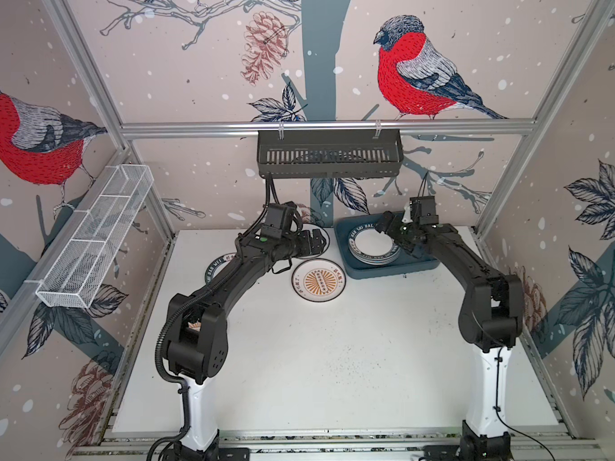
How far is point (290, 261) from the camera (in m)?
0.827
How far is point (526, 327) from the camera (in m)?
1.019
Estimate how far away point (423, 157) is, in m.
1.044
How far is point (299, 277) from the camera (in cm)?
108.5
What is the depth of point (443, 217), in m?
1.207
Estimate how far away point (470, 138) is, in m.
0.994
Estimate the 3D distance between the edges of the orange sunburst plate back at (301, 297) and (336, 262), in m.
0.178
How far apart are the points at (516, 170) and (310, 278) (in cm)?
74.3
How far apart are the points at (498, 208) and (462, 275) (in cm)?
64.6
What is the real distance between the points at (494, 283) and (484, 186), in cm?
64.6
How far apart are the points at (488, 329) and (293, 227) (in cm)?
47.1
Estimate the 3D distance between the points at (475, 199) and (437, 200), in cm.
14.3
